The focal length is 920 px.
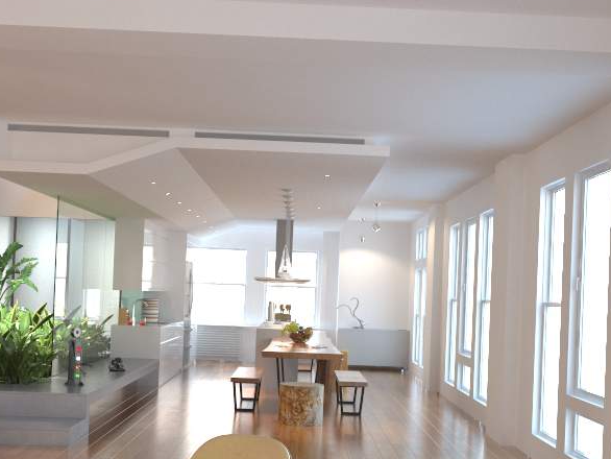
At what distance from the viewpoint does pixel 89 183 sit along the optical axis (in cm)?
848

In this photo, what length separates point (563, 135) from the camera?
7367mm

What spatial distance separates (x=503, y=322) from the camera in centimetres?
861

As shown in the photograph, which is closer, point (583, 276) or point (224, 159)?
point (583, 276)

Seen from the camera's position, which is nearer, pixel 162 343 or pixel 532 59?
pixel 532 59

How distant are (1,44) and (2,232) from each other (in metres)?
8.66

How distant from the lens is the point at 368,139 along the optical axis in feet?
26.2

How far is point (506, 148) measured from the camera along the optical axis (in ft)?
27.3

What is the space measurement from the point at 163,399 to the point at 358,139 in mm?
4694

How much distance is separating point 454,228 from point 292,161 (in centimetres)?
487

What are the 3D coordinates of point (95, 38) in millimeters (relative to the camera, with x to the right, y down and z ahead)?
(-1091, -991, 4896)

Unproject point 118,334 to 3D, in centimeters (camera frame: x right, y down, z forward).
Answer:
(-254, 142, 1253)

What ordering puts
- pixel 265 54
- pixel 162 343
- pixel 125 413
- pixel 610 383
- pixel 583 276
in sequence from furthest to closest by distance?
1. pixel 162 343
2. pixel 125 413
3. pixel 583 276
4. pixel 610 383
5. pixel 265 54

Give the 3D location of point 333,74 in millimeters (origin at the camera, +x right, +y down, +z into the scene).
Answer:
(173, -959, 5810)

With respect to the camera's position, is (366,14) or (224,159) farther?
(224,159)

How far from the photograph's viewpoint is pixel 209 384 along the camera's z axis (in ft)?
42.7

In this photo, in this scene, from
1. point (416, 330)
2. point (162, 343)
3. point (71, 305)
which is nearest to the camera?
point (71, 305)

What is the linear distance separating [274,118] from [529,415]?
3380 millimetres

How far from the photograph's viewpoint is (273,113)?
23.4ft

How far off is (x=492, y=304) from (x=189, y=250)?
7427mm

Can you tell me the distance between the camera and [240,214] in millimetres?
14424

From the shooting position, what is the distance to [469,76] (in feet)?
18.7

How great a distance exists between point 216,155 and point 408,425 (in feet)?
11.6
